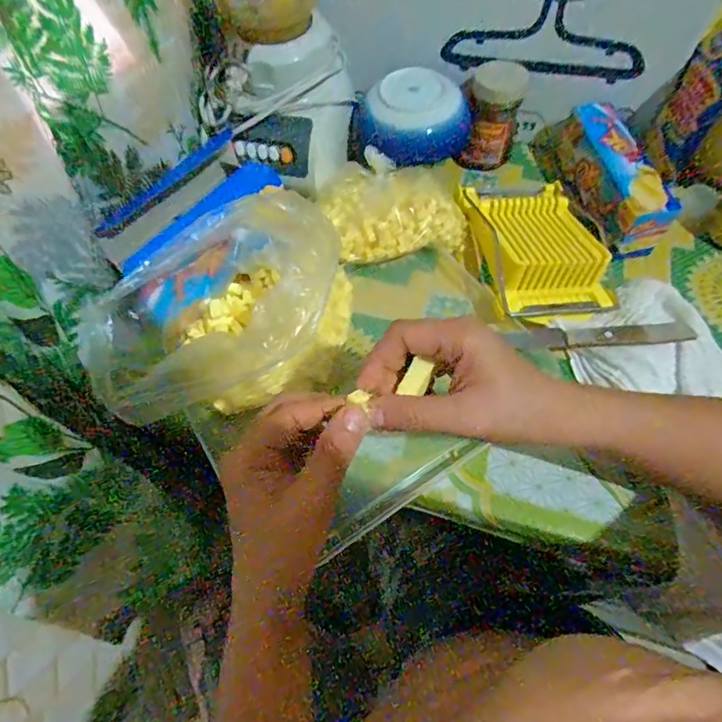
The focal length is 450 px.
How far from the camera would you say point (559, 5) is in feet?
1.499

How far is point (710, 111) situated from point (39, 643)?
0.846m

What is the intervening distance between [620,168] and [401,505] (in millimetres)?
400

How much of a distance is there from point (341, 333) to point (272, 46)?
30.5 cm

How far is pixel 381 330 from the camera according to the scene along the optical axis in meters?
0.465

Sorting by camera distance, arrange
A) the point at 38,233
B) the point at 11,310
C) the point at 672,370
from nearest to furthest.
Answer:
the point at 11,310 → the point at 38,233 → the point at 672,370

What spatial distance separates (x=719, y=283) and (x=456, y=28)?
0.388m

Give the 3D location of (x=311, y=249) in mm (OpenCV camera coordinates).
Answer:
(-40, -90, 366)

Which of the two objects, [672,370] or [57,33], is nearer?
[57,33]

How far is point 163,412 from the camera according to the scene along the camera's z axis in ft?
1.265

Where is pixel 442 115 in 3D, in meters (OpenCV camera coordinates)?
(0.090, -0.273, 0.505)

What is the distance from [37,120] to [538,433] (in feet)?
1.202

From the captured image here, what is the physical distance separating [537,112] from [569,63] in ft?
0.222

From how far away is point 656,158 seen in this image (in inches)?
20.20

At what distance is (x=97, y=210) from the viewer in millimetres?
397

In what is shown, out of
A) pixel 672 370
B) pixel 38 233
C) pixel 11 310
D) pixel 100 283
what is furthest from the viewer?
pixel 672 370

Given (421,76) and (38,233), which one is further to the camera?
(421,76)

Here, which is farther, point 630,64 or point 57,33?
point 630,64

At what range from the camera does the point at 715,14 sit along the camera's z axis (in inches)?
17.29

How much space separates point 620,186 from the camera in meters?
0.460

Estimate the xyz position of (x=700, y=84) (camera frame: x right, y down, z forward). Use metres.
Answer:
(0.340, -0.277, 0.455)

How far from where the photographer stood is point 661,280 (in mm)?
468

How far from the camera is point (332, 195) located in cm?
49.0
